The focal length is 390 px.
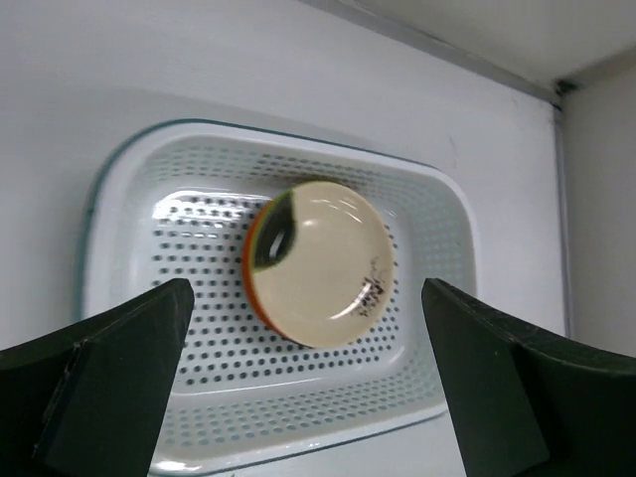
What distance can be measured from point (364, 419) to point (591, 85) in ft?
2.35

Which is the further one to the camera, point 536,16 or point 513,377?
point 536,16

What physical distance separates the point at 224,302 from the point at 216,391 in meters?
0.08

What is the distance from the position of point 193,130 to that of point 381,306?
0.24 metres

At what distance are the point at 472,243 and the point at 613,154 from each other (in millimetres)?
444

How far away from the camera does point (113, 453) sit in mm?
96

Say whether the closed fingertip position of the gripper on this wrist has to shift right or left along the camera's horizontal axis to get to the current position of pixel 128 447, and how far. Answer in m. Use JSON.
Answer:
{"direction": "left", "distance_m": 0.046}

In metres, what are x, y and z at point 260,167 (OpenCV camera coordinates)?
(-0.052, -0.067, 0.340)

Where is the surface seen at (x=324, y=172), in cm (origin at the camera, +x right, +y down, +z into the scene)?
(0.3, -6.7, 36.4)

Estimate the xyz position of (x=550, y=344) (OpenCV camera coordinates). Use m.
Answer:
(0.049, 0.021, 0.082)

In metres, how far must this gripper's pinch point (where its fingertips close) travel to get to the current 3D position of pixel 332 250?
0.22

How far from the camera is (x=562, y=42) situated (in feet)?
1.84

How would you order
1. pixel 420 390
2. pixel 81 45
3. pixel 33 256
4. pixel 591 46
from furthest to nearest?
pixel 591 46, pixel 420 390, pixel 81 45, pixel 33 256

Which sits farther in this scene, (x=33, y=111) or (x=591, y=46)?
(x=591, y=46)

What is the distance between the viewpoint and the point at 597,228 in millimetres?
671

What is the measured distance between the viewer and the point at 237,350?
1.178 feet

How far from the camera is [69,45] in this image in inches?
12.36

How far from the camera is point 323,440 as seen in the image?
0.30 meters

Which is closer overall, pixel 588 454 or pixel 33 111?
pixel 588 454

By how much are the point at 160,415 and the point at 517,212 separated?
0.60 metres

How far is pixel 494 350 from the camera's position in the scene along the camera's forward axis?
90 mm

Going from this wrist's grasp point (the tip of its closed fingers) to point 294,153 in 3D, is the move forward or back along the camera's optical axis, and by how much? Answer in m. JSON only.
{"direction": "forward", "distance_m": 0.171}

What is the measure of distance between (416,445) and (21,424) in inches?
18.90

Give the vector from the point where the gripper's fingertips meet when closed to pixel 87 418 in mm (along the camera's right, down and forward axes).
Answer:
(-46, 22, -64)

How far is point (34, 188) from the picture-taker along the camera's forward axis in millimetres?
295

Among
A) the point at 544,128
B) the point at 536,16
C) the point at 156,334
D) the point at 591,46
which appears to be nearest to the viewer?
the point at 156,334

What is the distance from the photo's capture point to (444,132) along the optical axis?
531mm
